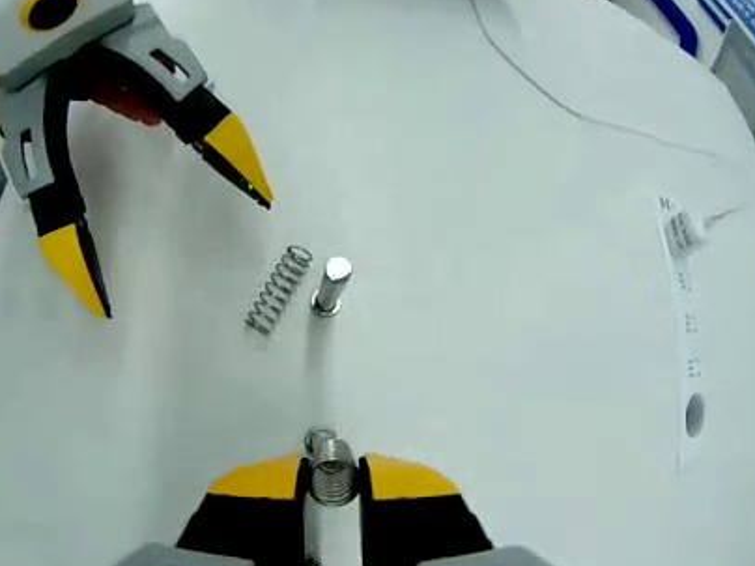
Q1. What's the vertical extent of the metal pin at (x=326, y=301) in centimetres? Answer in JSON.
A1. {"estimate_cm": 5.8}

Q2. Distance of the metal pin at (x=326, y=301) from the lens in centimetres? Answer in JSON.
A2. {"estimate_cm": 20.1}

